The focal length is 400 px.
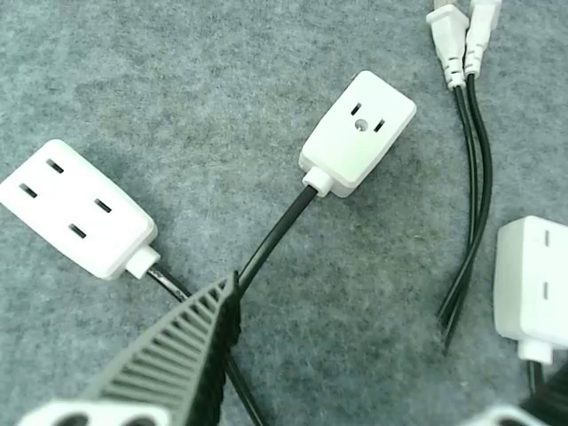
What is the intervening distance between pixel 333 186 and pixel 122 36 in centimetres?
10.3

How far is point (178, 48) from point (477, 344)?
0.167 meters

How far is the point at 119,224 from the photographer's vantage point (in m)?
0.134

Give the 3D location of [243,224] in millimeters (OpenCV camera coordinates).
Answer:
(-12, 5, 156)

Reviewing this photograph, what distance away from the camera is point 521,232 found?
15.5 cm

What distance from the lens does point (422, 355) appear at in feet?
0.511

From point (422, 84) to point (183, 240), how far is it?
124 millimetres

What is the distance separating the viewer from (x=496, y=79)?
0.611ft

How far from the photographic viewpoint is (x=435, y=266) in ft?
0.539

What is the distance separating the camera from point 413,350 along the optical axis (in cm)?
15.5

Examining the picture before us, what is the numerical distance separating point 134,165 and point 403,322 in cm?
12.0

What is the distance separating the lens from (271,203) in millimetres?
160

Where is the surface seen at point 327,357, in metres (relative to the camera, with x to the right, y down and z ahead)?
(0.019, 0.055, 0.150)

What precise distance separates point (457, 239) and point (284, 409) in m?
0.097

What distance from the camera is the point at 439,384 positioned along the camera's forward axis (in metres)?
0.155

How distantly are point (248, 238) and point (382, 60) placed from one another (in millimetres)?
99

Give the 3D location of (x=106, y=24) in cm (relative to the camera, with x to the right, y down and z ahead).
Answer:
(-6.7, -7.4, 16.2)

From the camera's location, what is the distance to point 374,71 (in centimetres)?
17.8
